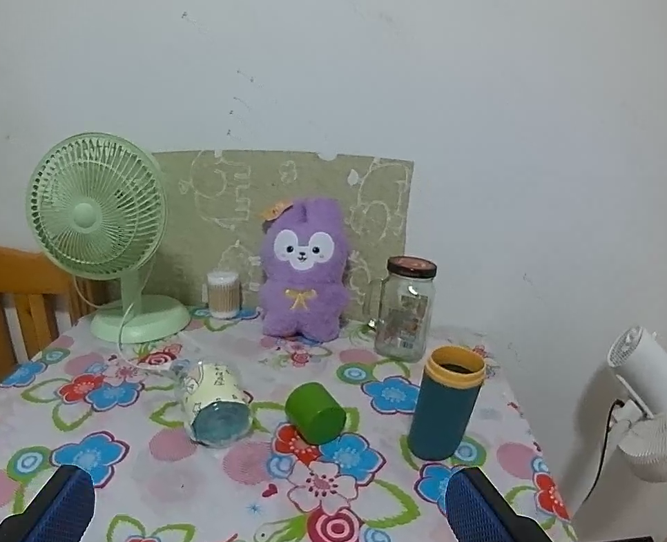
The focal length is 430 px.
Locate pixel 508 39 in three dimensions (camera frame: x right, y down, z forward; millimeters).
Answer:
(310, -407, 613)

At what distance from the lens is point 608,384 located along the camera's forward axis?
75.9 centimetres

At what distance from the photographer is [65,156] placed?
48.4 centimetres

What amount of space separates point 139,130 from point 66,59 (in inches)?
9.21

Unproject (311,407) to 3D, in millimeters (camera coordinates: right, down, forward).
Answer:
(-20, 134, 406)

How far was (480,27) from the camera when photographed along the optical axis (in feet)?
2.002

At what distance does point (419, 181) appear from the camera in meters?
0.687

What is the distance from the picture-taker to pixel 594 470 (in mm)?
649

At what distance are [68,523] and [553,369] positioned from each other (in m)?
0.861

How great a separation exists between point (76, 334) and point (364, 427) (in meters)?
0.492

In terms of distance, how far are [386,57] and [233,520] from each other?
26.50 inches

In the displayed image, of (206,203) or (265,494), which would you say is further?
(206,203)

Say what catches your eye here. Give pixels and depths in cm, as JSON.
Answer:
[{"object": "small green cup", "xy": [315, 411], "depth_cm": 40.0}, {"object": "pale patterned cup", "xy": [215, 404], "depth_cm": 37.5}, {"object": "flowered table", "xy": [202, 533], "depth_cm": 28.4}]

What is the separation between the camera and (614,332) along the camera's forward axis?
0.731 metres

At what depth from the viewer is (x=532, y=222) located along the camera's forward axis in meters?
0.692

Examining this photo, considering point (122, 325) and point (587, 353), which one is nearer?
point (122, 325)

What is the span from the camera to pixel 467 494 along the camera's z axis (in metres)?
0.094

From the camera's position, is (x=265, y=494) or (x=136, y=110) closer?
(x=265, y=494)
